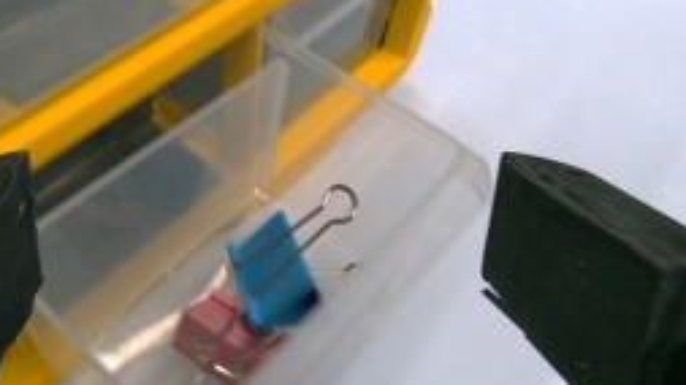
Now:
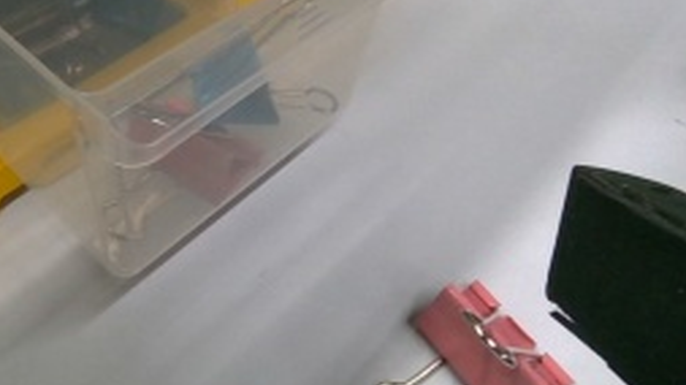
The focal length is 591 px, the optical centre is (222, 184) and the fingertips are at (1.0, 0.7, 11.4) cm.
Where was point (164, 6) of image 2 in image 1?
[199, 175]
